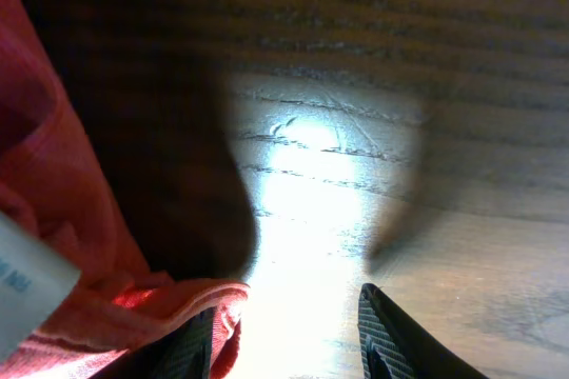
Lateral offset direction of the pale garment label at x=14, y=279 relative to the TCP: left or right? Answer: left
